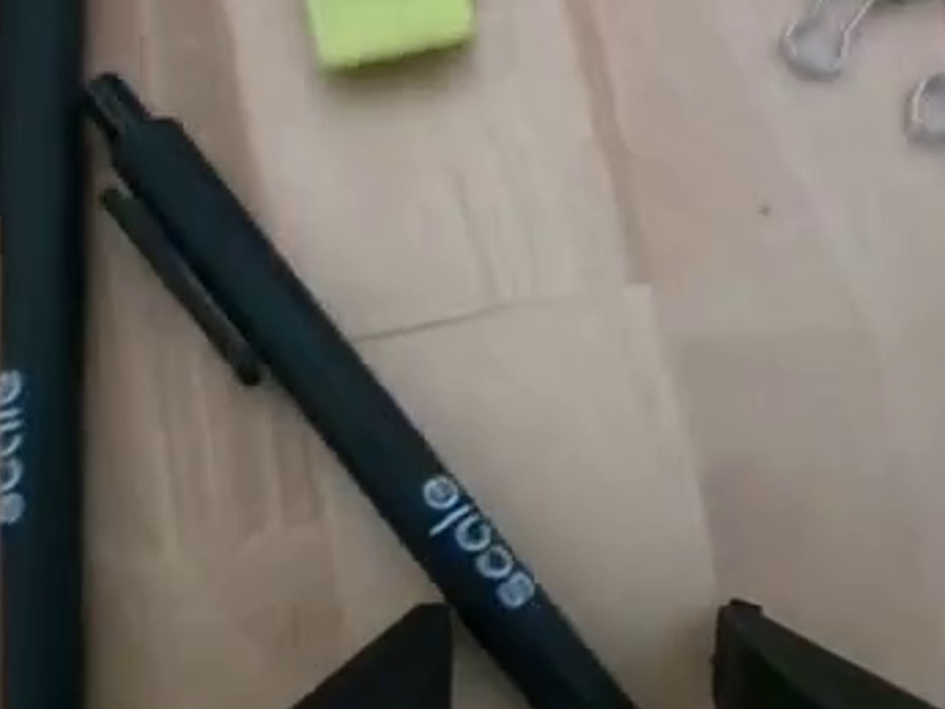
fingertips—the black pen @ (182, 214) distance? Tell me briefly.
The gap is 0.071m.

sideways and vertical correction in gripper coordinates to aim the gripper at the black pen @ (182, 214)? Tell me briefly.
Move 0.048m left and 0.049m up.

